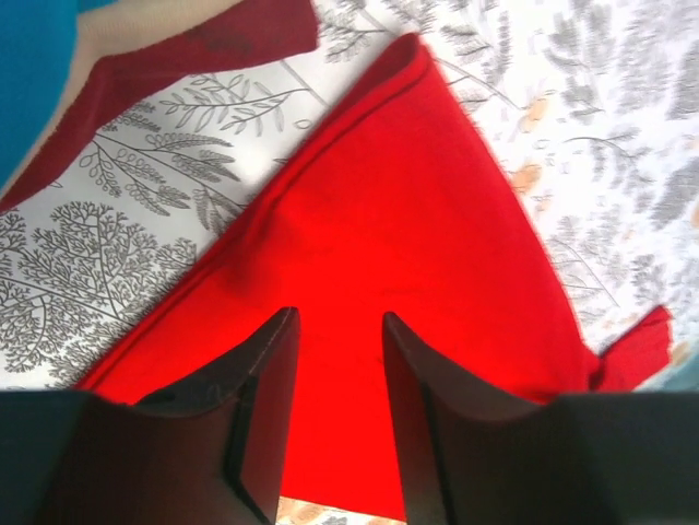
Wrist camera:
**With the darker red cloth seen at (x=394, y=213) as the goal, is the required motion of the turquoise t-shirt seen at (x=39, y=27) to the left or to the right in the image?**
right

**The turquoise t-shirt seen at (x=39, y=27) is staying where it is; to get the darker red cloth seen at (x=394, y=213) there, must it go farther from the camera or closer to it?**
closer

